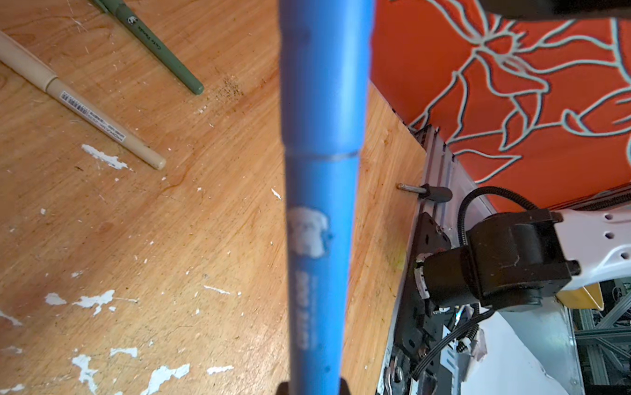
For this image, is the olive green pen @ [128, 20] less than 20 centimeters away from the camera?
no

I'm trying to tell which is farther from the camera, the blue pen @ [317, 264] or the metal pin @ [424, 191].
the metal pin

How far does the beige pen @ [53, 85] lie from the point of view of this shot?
20.1 centimeters

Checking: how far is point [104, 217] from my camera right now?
20.0 centimeters

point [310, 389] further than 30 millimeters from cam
yes

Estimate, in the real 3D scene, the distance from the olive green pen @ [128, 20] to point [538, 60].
54.4 centimeters

